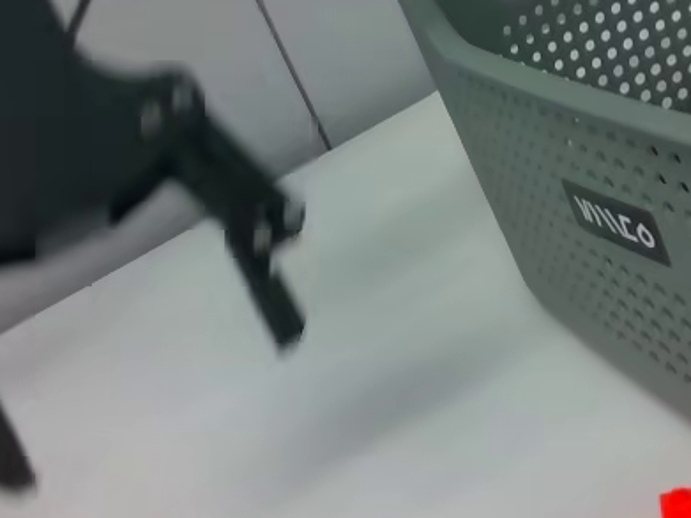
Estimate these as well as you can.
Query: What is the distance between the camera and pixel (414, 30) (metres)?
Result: 0.442 metres.
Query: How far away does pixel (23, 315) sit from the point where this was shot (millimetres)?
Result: 794 millimetres.
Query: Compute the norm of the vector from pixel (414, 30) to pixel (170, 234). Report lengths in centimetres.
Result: 40.2 centimetres.
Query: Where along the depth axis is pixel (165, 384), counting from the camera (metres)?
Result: 0.608 metres.
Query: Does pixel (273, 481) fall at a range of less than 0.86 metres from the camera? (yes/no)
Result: Yes.
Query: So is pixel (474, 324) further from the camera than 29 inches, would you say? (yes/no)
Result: No.
